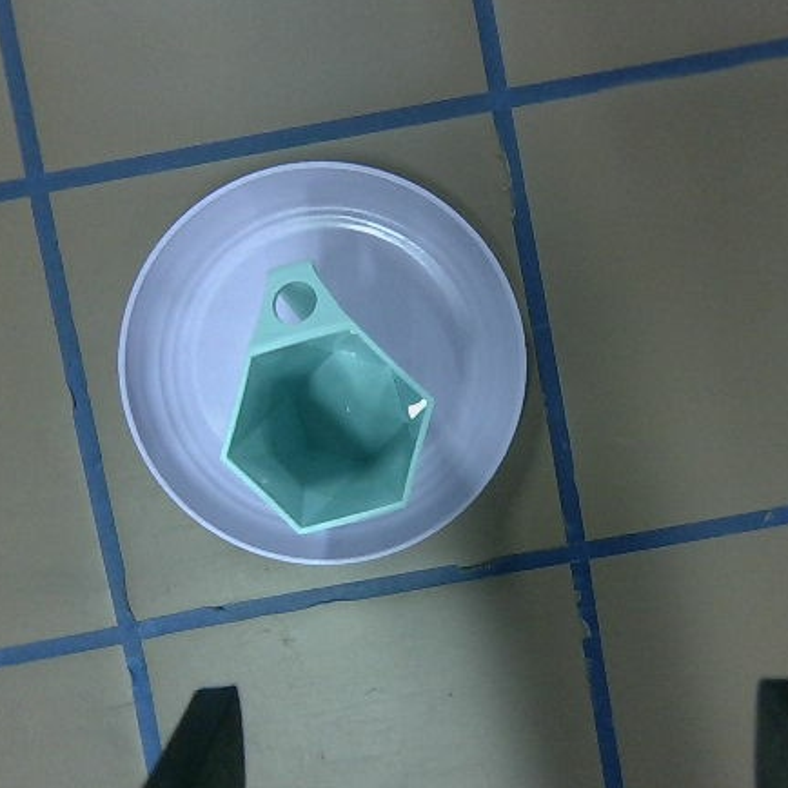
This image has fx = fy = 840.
To get the plate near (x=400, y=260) straight ahead of the gripper, up or down in its camera view? Answer: Go up to aim at the plate.
After going 0.6 m forward, am I still short of the plate? Answer: no
Say whether the arm needs to shift left or right to align with the plate. Answer: I'm going with left.
